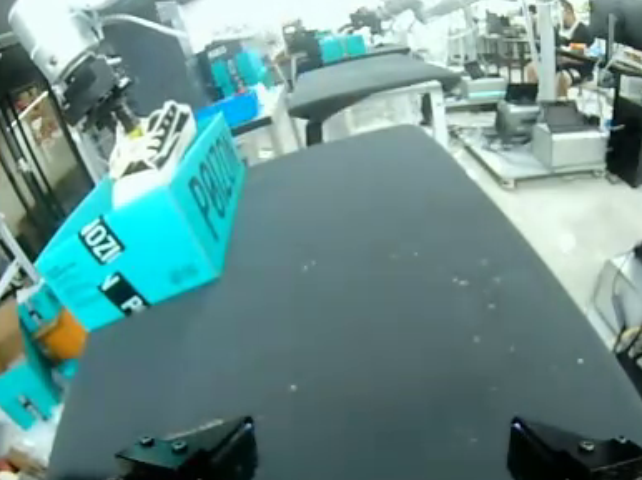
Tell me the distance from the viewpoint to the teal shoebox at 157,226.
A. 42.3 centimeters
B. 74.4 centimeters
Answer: A. 42.3 centimeters
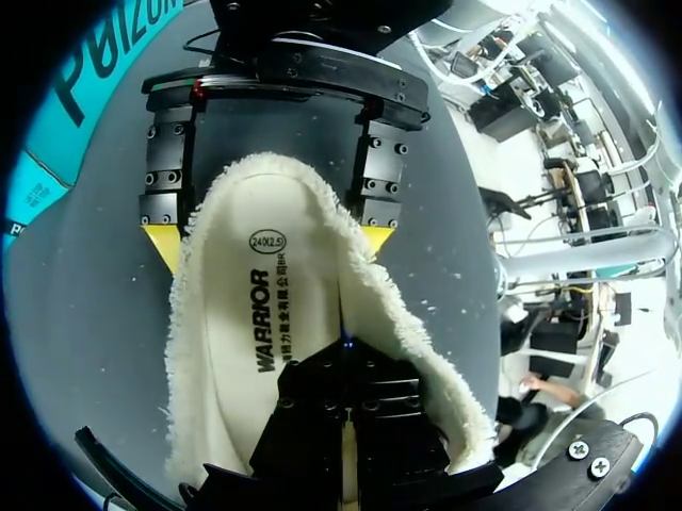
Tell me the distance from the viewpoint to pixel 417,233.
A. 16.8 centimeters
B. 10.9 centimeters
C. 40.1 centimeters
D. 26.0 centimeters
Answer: A. 16.8 centimeters
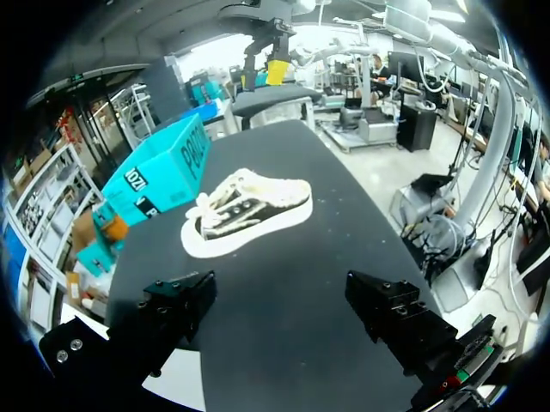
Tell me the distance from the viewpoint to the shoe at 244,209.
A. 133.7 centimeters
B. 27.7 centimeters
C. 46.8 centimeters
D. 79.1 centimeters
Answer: B. 27.7 centimeters
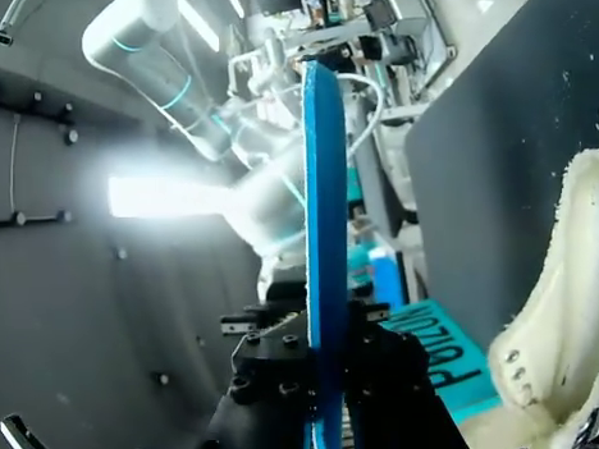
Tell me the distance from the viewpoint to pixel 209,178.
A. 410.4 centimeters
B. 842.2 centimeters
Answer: A. 410.4 centimeters
